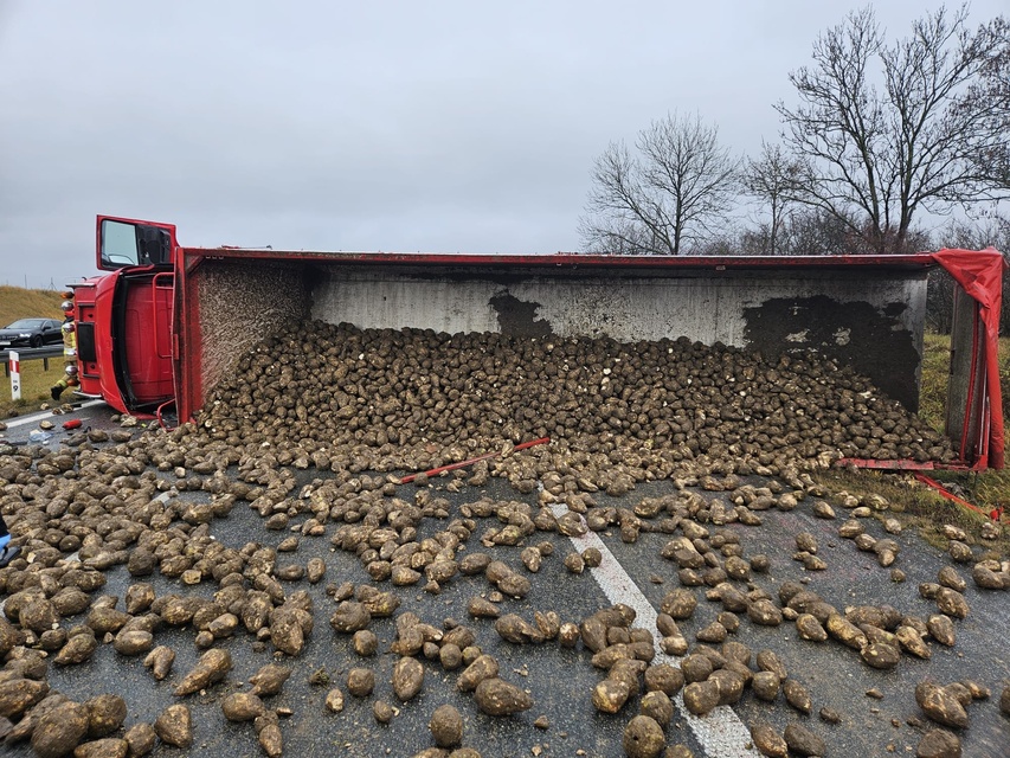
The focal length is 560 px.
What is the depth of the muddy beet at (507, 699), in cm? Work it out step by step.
Edges: (474, 699), (531, 700)
Physical span ≈ 20.7 cm
Apparent span = √((531 - 474)² + (700 - 699)²) = 57 px
Distance = focal length · physical span / apparent span = 560 · 20.7 / 57 = 203.4 cm
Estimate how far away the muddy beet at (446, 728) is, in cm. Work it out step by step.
Edges: (446, 704), (446, 748)
Physical span ≈ 15.0 cm
Apparent span = 748 - 704 = 44 px
Distance = focal length · physical span / apparent span = 560 · 15.0 / 44 = 190.9 cm
